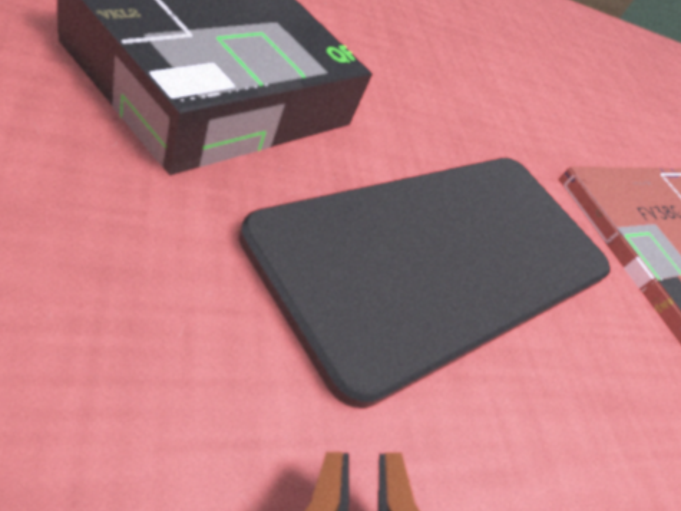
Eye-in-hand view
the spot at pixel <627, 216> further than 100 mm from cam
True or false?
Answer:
True.
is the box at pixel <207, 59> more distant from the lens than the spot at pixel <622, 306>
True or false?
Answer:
False.
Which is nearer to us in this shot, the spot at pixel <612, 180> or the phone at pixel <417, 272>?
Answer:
The phone at pixel <417, 272>.
